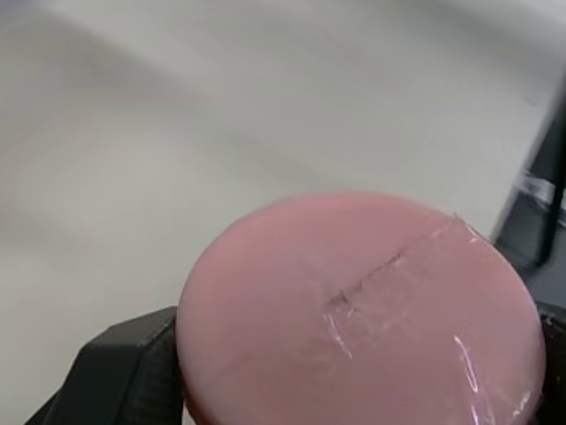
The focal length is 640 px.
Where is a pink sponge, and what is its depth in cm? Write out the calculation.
Location: (359, 340)
Endpoints: (180, 362), (542, 362)
Span in pixels = 542 - 180 = 362 px
Real span ≈ 5.0 cm
Depth = focal length · real span / span in pixels = 640 · 5.0 / 362 = 8.8 cm
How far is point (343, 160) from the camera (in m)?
0.226
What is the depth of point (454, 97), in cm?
27.1
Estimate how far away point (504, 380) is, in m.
0.085
